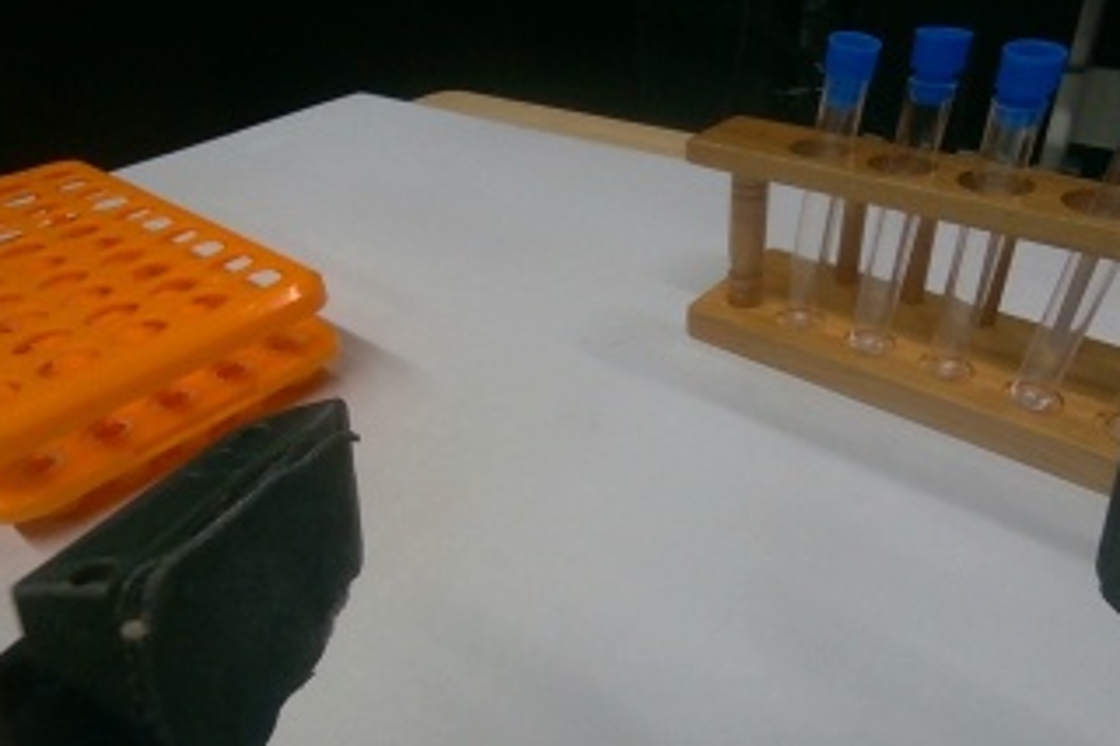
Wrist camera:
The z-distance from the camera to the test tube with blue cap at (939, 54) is 0.226 m.
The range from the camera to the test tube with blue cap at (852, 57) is 0.235 m.
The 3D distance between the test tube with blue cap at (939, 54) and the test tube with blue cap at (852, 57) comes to 0.026 m.
